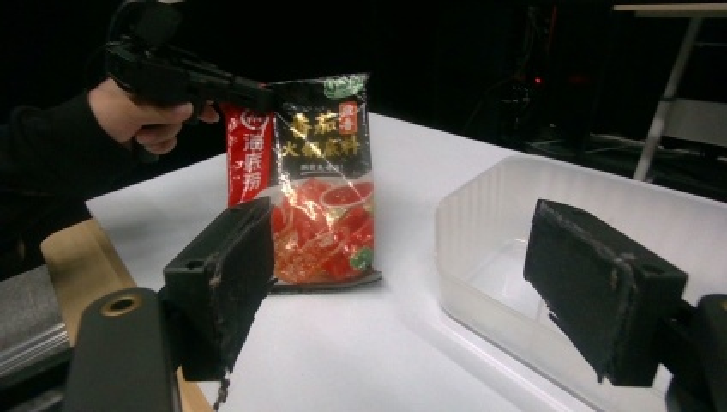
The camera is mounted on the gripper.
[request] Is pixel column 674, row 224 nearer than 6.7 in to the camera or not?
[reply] no
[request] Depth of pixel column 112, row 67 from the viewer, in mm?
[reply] 306 mm
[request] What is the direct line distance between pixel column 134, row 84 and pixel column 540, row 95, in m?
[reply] 2.206 m
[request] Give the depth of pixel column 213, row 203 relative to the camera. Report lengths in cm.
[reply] 49.3 cm
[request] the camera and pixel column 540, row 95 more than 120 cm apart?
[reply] yes
